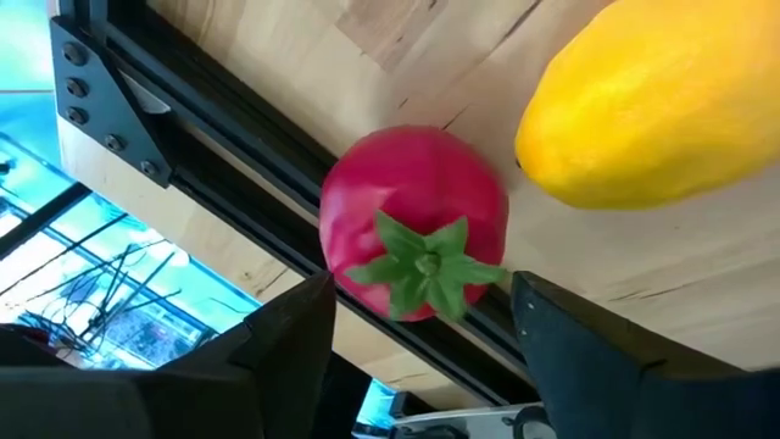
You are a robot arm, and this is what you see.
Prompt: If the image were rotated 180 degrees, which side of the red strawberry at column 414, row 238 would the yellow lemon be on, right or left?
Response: Left

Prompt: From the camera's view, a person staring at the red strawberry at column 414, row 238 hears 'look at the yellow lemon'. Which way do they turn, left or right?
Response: Right

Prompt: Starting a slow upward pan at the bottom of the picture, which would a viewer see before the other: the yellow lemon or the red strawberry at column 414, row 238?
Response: The red strawberry

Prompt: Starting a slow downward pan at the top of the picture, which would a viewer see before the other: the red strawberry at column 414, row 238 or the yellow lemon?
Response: The yellow lemon

